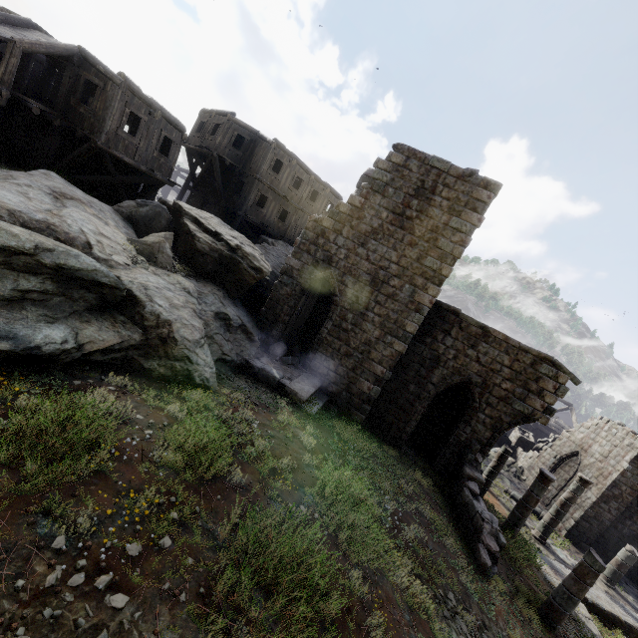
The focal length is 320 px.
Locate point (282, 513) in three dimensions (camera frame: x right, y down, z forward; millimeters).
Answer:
(-634, 3398, 5562)

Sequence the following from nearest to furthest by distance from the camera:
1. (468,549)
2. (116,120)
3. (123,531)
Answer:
(123,531) < (468,549) < (116,120)

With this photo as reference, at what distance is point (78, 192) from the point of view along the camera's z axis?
35.3 ft

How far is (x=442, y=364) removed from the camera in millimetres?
13133

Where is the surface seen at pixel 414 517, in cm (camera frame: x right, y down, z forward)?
(258, 539, 865)

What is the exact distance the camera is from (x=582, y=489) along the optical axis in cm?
1517

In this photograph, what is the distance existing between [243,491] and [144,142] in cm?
1730

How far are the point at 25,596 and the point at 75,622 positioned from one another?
1.69 ft

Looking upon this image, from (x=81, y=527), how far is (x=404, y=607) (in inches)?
211

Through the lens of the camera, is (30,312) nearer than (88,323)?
Yes

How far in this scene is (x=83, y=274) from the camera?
6.83 metres

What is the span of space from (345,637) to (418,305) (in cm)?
983

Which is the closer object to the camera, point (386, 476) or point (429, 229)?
point (386, 476)

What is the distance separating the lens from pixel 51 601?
9.93 ft

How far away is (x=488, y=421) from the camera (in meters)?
12.7

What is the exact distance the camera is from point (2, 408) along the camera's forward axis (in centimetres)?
461

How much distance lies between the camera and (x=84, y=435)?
4.26 m

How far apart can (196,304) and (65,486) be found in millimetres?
6808

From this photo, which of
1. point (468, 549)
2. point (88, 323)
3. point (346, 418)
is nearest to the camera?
point (88, 323)

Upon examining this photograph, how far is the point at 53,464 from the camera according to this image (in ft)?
13.1

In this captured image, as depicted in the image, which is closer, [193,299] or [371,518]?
[371,518]

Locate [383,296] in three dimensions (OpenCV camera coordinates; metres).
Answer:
(2.53, -0.88, 12.56)

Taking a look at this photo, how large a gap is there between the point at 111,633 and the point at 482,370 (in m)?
12.9
